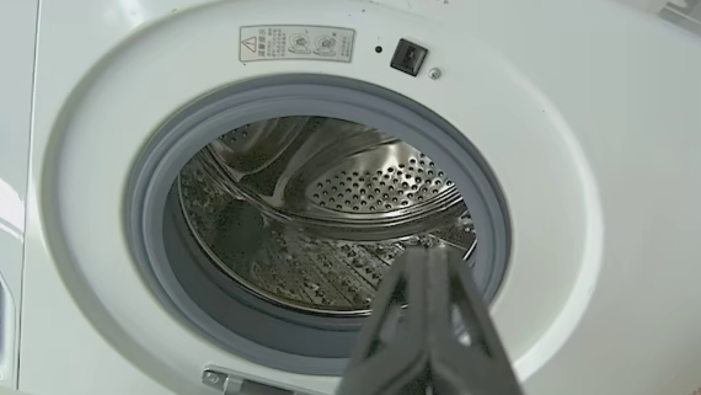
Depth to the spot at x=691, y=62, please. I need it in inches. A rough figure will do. around 16 inches
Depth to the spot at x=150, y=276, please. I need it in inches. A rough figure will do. around 24 inches
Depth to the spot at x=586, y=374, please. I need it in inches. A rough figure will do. around 24 inches
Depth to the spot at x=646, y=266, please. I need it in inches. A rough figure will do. around 20 inches
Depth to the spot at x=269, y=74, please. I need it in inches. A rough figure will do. around 18 inches
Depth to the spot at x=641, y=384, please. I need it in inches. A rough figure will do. around 24 inches
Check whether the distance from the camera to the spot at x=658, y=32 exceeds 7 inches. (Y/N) Y
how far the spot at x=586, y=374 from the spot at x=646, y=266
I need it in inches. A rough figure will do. around 6 inches
